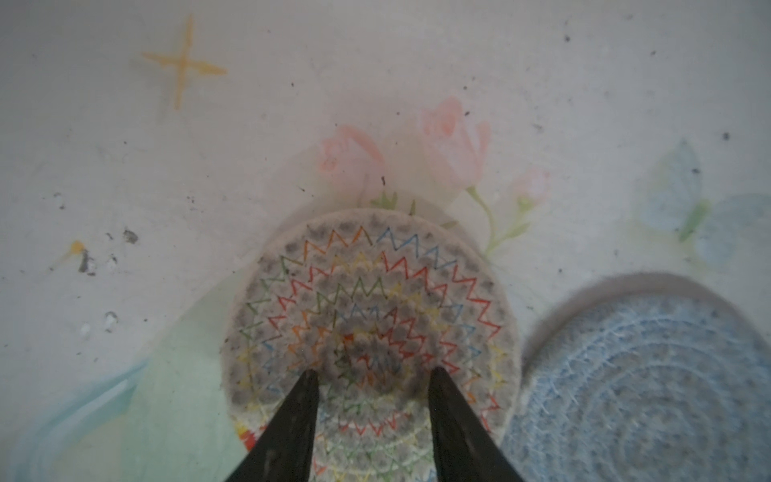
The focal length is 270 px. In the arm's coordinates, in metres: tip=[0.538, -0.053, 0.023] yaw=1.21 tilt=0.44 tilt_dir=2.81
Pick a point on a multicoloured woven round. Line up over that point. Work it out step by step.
Multicoloured woven round: pixel (370, 300)
Going straight down, the gripper lands at: (373, 382)
Error right in the image ≈ -0.001 m
Error up in the image ≈ 0.028 m
Image right, in the arm's axes = (cos(yaw), sin(yaw)) = (cos(1.21), sin(1.21)) = (0.353, 0.936)
Image up, in the arm's axes = (-sin(yaw), cos(yaw)) = (-0.936, 0.353)
Move = error right × image right + error up × image up = -0.001 × (0.353, 0.936) + 0.028 × (-0.936, 0.353) = (-0.027, 0.009) m
Goal = tip + move = (0.538, -0.053) + (-0.027, 0.009) = (0.511, -0.044) m
Length of the move = √((-0.027)² + 0.009²) = 0.028 m
Lined up already (within 0.02 m)? 0.028 ≥ 0.02, so no
